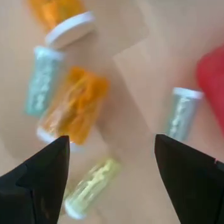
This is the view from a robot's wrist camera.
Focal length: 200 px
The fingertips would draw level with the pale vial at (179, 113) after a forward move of 8.7 centimeters.
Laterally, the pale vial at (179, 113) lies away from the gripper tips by 7.0 centimeters right.
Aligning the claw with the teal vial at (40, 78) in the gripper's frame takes 6.2 centimeters left and 1.7 centimeters up.
